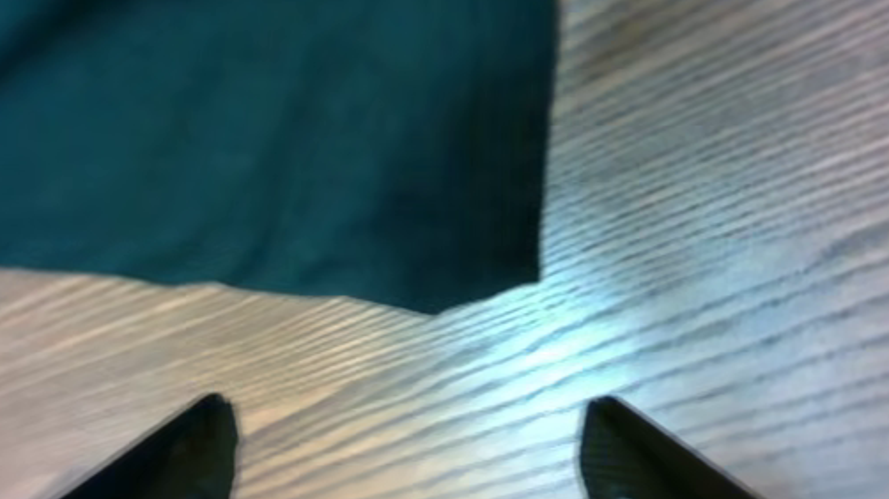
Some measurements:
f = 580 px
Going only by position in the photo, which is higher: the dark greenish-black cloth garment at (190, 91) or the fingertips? the dark greenish-black cloth garment at (190, 91)
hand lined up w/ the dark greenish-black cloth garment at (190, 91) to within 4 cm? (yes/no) no
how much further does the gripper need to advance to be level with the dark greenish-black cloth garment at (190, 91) 8.8 cm
